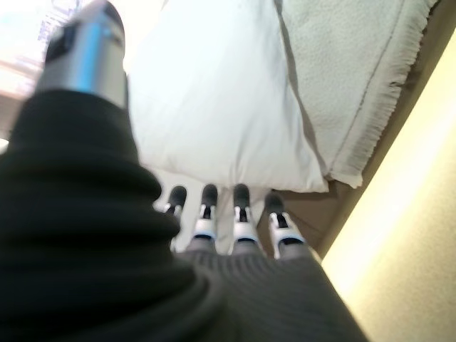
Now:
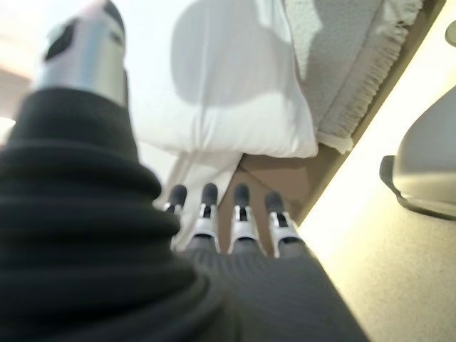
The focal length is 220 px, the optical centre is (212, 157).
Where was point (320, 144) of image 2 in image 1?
[334, 181]
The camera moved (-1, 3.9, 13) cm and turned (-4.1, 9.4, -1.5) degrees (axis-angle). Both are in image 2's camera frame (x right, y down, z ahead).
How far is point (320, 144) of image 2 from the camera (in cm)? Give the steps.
In image 1: (334, 181)
Lens distortion: small
Corrected for the turn = (334, 181) rotated by (4.1, -9.4, 1.5) degrees = (289, 166)
Shift in x = 289 - 320 = -31 px
Pixels from centre = 289 - 212 = 77 px
Depth = (focal length · move right - pixels from centre · move ahead) / shift = (220 · (-1) - 77 · 13) / (-31) = (-220 - 1001) / (-31) = -1221 / (-31) = 39.4 cm
